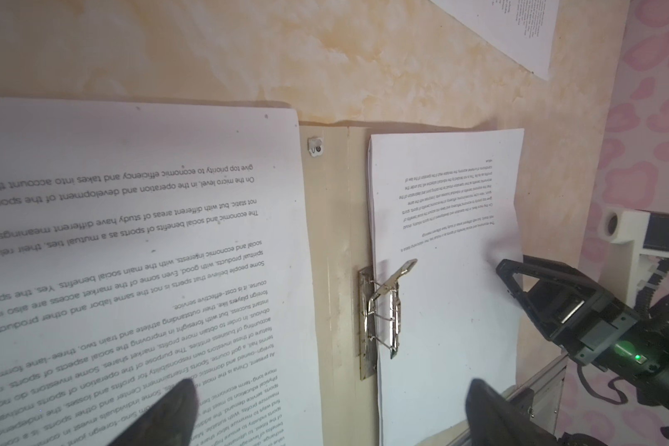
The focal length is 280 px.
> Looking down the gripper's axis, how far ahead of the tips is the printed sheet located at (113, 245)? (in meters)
0.062 m
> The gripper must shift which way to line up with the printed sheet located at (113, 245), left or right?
left
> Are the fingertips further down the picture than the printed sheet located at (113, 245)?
yes
